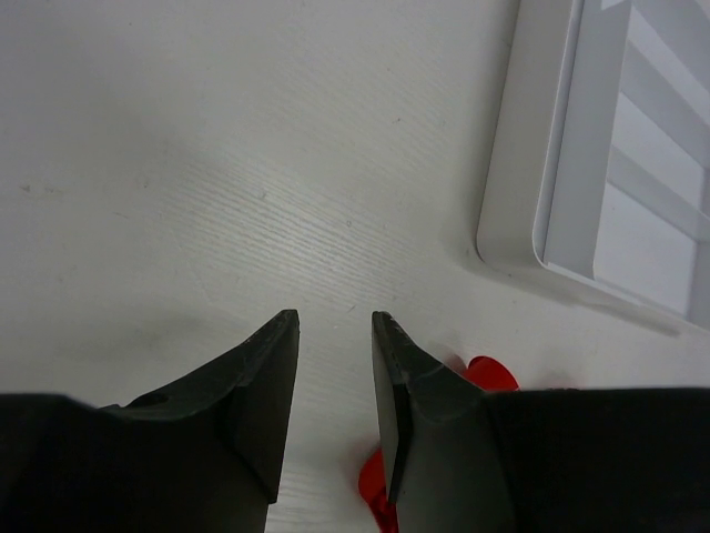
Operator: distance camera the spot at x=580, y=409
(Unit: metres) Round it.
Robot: 0.03
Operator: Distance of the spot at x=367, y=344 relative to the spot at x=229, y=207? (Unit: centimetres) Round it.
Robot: 10
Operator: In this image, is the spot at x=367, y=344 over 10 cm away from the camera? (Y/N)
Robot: Y
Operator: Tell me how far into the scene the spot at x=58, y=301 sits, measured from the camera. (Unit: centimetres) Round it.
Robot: 16
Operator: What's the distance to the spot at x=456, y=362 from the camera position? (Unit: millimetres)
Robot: 274
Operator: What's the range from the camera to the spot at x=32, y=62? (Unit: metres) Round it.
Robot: 0.16
